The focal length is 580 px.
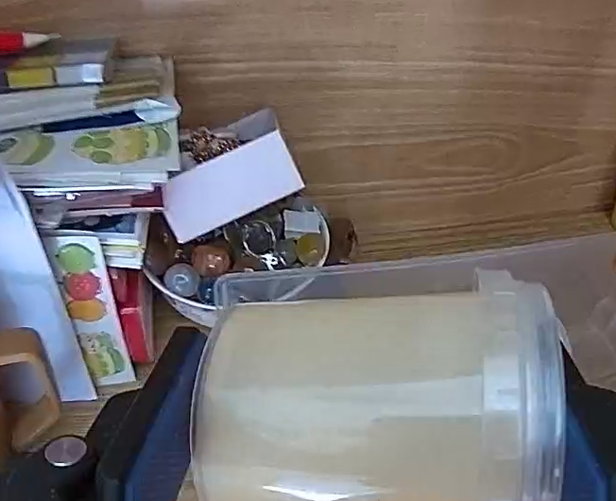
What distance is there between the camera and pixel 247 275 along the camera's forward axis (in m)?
0.281

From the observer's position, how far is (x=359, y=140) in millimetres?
370

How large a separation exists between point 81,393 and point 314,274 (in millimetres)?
146

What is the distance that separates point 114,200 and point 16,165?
4.6 cm

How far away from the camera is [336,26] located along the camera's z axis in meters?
0.317

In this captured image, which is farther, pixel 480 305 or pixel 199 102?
pixel 199 102

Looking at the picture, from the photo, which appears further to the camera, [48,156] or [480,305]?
[48,156]

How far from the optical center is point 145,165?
0.236 meters

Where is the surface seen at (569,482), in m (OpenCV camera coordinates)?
(0.041, 0.039, 0.083)

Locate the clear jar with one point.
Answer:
(376, 417)

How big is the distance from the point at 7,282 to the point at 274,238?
14.4 centimetres

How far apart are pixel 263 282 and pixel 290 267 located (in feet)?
0.117

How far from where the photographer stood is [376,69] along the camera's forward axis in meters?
0.340

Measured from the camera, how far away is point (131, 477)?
78 mm

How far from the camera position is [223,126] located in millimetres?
346

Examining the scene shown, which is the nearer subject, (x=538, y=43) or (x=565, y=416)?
(x=565, y=416)

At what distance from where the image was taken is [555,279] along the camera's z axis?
1.057 feet

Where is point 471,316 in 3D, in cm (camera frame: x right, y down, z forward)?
(2.9, 1.2, 10.1)
